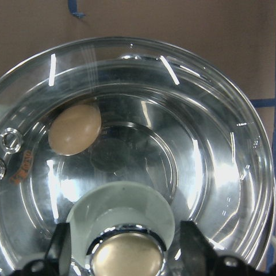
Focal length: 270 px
**Question:** Estimate the camera's range to the gold-tan knob at x=127, y=260. Measure in centimeters. Digits only.
**Answer:** 14.1

**Question:** If I want the jaws centered on the gold-tan knob at x=127, y=260 vertically in the wrist view, how far up or down do I go? Measure in centimeters.
**Answer:** down by 0.4

